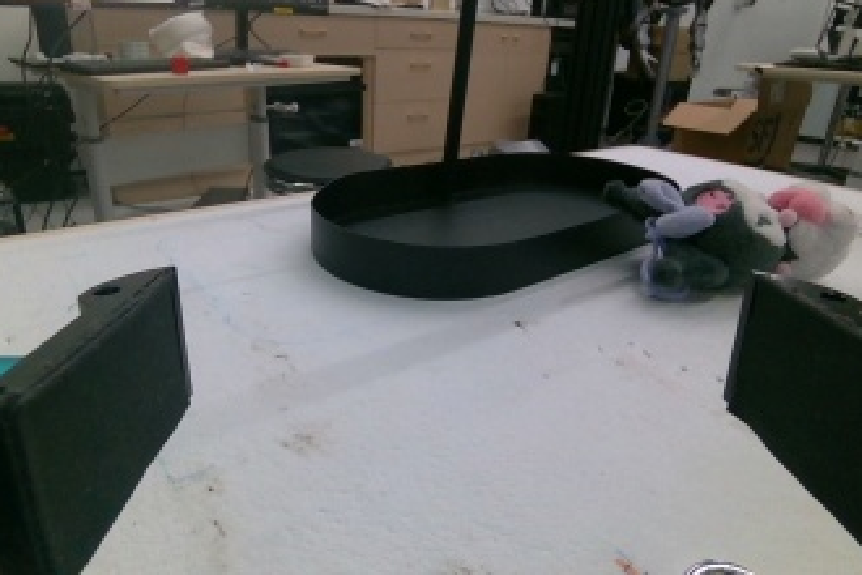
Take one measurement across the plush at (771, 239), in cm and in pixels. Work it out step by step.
Physical size: about 11.1 cm
Edge pixels: (646, 239), (850, 239)
Size in pixels = 850 - 646 = 204 px
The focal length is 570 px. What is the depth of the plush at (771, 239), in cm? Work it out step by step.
Depth = focal length * physical size / size in pixels = 570 * 11.1 / 204 = 31.0 cm
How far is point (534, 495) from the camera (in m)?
0.17
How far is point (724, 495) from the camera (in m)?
0.18
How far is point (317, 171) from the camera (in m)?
1.28
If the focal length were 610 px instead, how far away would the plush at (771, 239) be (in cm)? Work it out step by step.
Depth = focal length * physical size / size in pixels = 610 * 11.1 / 204 = 33.2 cm
